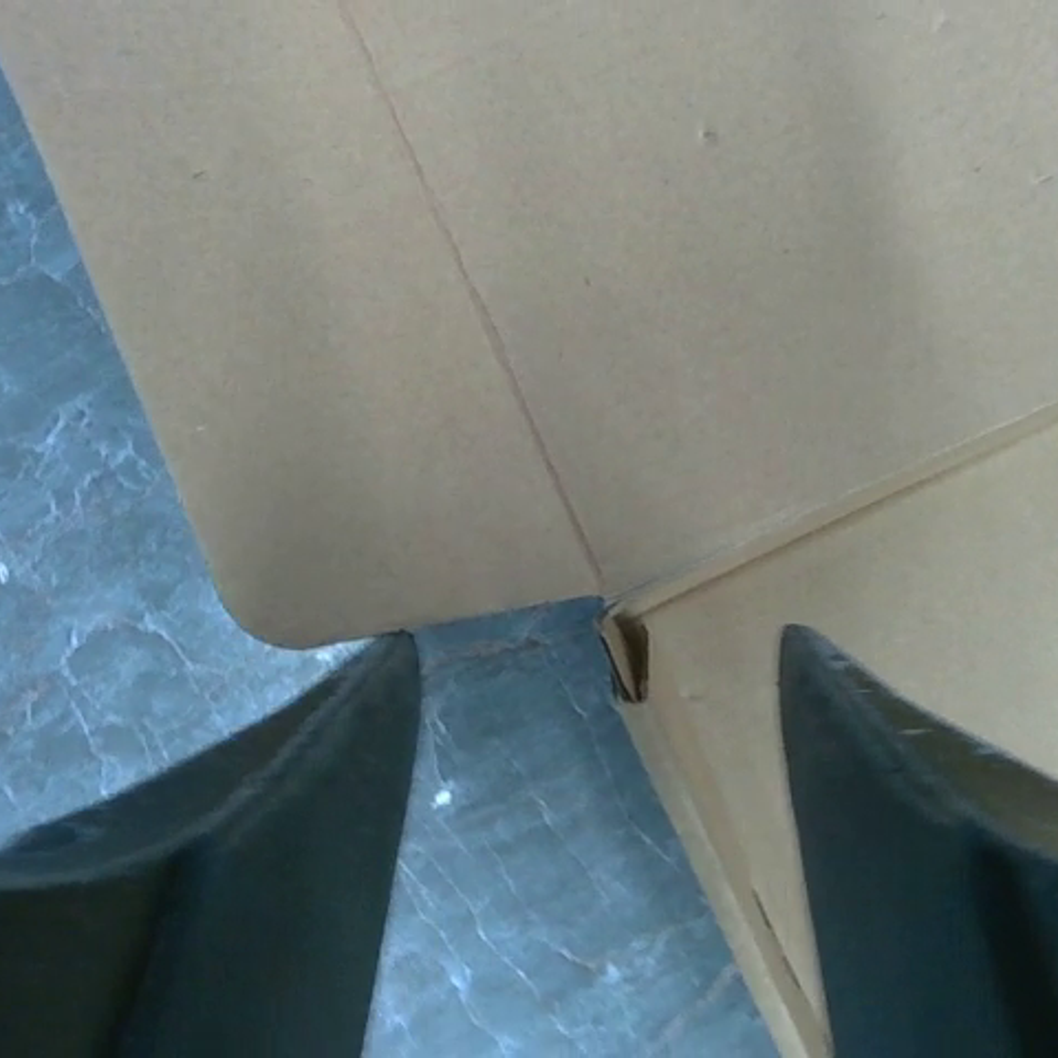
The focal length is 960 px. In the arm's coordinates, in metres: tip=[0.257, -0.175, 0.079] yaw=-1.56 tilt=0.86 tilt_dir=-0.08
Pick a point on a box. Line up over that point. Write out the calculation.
Box: at (953, 331)
Going straight down, the gripper lands at: (565, 607)
Offset right in the image: about 0.083 m
Offset up in the image: about 0.059 m
Image right, in the arm's axes = (cos(yaw), sin(yaw)) = (cos(-1.56), sin(-1.56)) = (0.011, -1.000)
Image up, in the arm's axes = (-sin(yaw), cos(yaw)) = (1.000, 0.011)
Move = offset right * image right + offset up * image up = 0.083 * (0.011, -1.000) + 0.059 * (1.000, 0.011) = (0.060, -0.082) m
New position = tip + move = (0.257, -0.175) + (0.060, -0.082) = (0.317, -0.257) m
Length of the move = sqrt(0.060^2 + (-0.082)^2) = 0.102 m
Lined up before moving (within 0.02 m)? 0.102 >= 0.02, so no
